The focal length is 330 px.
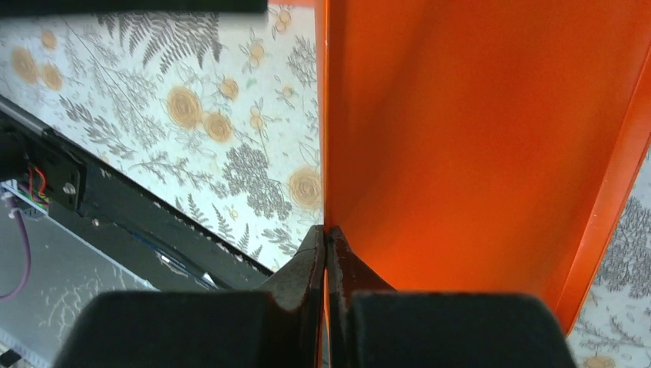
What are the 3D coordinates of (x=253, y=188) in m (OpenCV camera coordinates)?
(-0.074, 0.001, 0.329)

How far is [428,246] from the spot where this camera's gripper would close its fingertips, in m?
0.062

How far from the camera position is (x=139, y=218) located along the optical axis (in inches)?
15.45

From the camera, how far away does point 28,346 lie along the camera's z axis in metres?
0.593

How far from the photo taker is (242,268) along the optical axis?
1.205 ft

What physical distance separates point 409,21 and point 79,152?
0.419 m

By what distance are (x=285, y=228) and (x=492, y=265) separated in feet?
0.642

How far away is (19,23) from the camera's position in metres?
0.353

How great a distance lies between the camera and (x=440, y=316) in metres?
0.032

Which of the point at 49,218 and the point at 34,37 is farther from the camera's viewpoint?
the point at 49,218

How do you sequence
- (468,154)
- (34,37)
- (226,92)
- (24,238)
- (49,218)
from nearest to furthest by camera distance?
(468,154)
(226,92)
(34,37)
(49,218)
(24,238)

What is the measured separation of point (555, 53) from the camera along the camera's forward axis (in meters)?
0.155

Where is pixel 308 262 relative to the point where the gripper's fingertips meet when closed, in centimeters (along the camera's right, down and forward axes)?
(-0.5, 0.3, -5.4)

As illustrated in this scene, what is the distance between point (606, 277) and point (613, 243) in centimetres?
3.0

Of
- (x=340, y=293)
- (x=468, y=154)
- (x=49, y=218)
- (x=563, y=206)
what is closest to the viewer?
(x=340, y=293)

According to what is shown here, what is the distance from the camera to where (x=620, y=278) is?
0.252m

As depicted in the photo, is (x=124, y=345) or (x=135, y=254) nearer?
(x=124, y=345)

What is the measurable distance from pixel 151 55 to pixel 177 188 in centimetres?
13.5

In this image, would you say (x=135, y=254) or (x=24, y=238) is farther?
(x=24, y=238)

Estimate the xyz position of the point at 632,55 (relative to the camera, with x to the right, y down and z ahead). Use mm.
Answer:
(155, -67, 167)

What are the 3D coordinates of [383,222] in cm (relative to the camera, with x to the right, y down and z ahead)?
(2.7, 1.7, 16.2)

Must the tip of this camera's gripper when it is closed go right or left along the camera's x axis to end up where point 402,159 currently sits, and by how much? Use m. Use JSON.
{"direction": "right", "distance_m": 0.035}

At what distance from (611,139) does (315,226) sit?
181 millimetres

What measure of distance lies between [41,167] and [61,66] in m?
0.136

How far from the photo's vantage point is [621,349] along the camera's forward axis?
0.886 ft

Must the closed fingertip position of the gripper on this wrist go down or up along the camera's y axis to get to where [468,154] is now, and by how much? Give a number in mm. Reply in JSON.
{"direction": "up", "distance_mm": 35}

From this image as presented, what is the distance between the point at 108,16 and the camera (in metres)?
0.315
